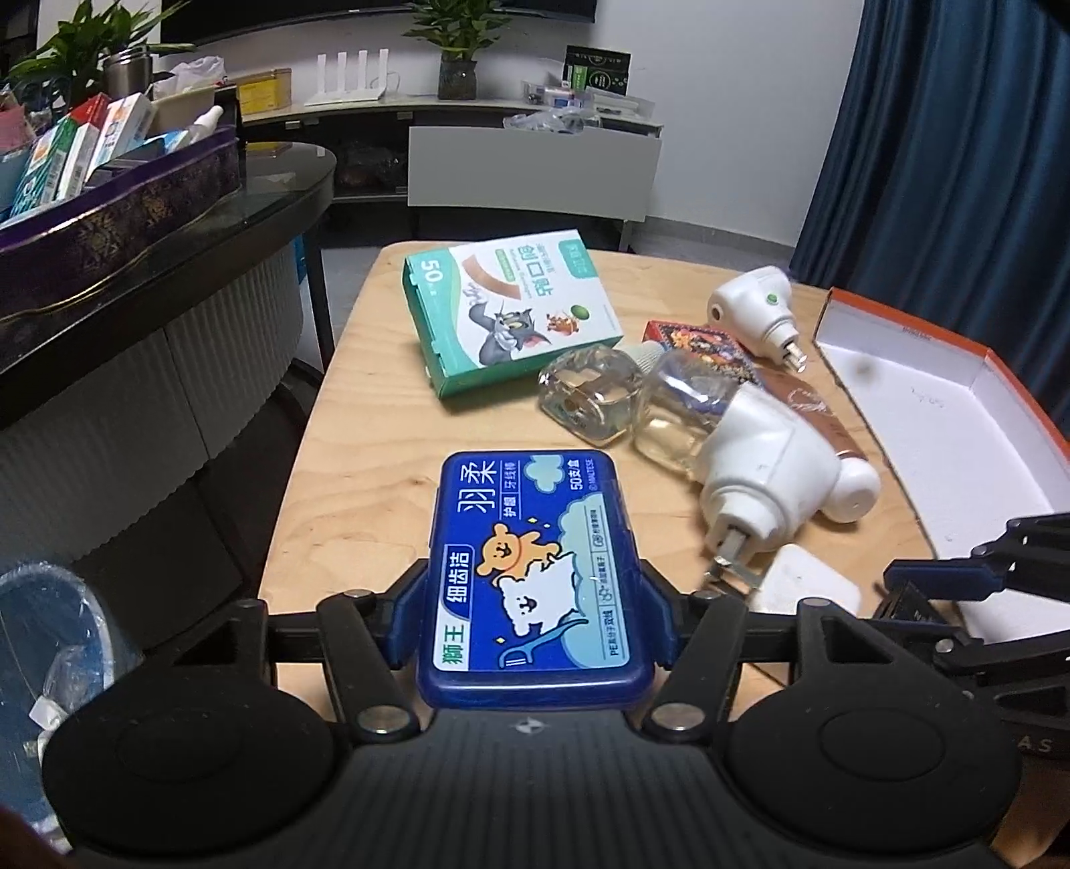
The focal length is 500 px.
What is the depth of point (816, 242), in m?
1.451
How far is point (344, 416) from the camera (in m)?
0.221
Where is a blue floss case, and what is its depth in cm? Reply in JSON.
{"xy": [533, 619], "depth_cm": 11.0}
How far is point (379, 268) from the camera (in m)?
0.352
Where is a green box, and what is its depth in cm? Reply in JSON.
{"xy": [495, 309], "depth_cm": 21.6}
